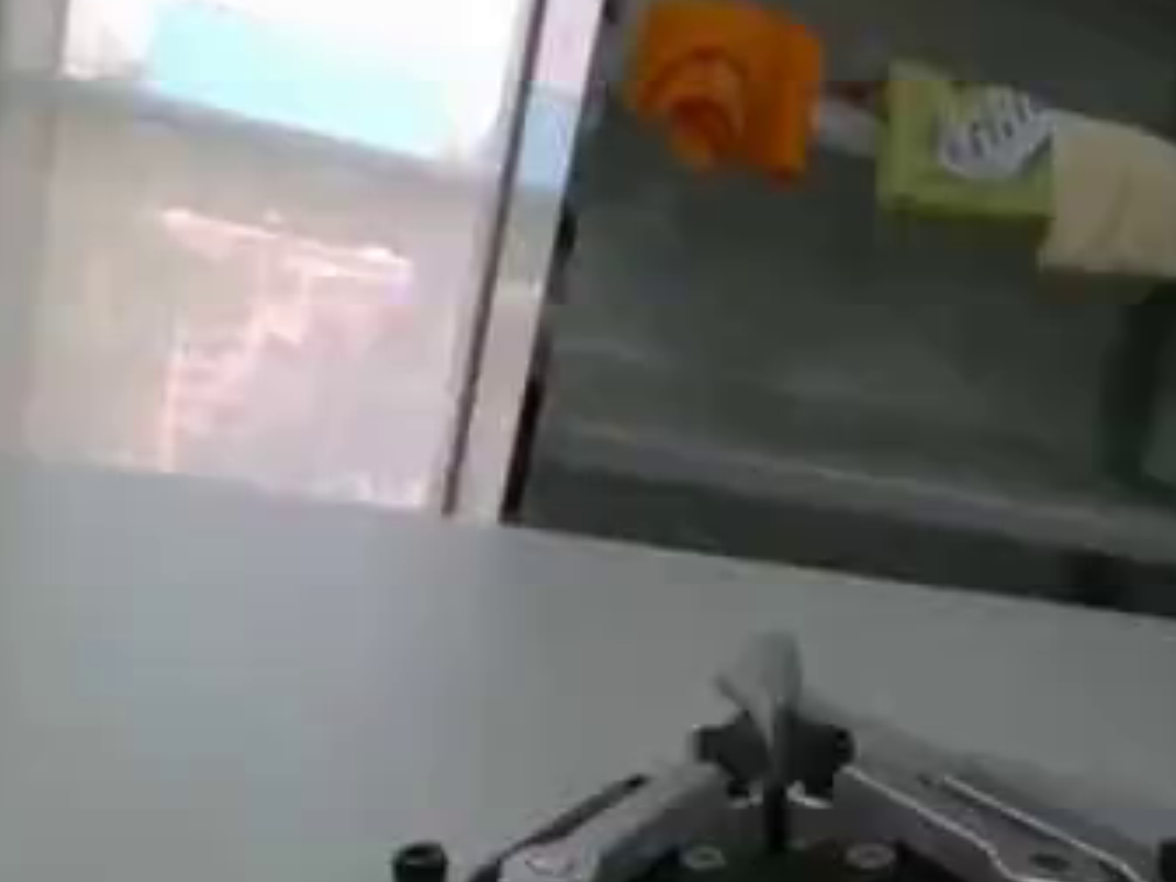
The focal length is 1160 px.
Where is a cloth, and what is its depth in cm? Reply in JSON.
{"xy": [729, 68], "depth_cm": 107.8}
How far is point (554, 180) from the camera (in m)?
1.42
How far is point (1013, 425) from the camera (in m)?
1.69
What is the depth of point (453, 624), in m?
0.45
